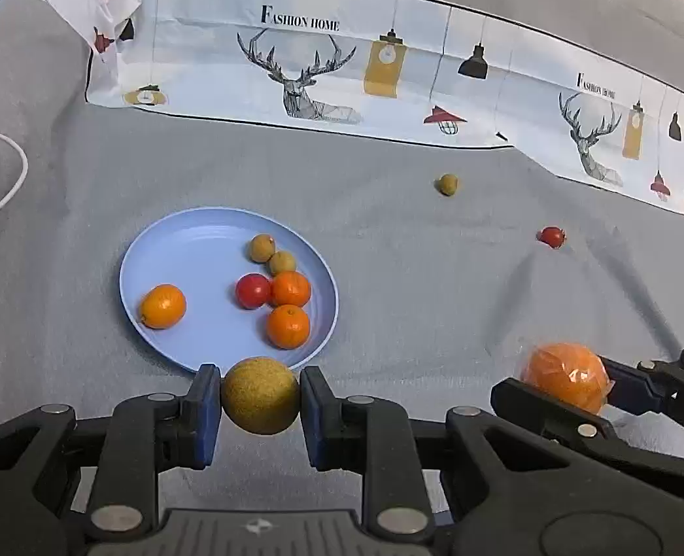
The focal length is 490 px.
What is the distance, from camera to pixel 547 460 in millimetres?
83

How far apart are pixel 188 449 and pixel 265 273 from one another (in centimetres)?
36.8

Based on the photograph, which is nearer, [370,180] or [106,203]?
[106,203]

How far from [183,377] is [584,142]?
88.9 cm

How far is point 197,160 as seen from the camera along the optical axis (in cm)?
54.7

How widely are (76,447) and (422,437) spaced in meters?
0.071

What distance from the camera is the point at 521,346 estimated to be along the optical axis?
491mm

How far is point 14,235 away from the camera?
0.320m

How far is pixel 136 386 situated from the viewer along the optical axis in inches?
13.51

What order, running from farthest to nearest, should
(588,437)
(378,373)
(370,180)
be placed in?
(370,180), (378,373), (588,437)

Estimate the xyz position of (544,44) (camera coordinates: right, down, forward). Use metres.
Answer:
(0.384, -0.413, 0.760)

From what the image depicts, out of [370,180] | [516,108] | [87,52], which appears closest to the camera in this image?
[87,52]

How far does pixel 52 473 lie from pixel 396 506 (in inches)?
2.26

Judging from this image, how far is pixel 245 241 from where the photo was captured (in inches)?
18.66

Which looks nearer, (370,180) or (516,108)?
(370,180)

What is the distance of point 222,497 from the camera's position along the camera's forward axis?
12.51 inches

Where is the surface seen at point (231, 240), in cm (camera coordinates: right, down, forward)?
(-10.8, -3.7, 47.1)

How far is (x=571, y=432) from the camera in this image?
14.8cm

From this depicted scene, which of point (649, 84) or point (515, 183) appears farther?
point (649, 84)

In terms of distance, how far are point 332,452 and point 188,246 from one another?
0.381 m

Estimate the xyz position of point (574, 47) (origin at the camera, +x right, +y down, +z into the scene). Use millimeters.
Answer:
(459, -422, 775)

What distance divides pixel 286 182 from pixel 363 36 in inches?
12.72

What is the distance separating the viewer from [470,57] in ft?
2.497
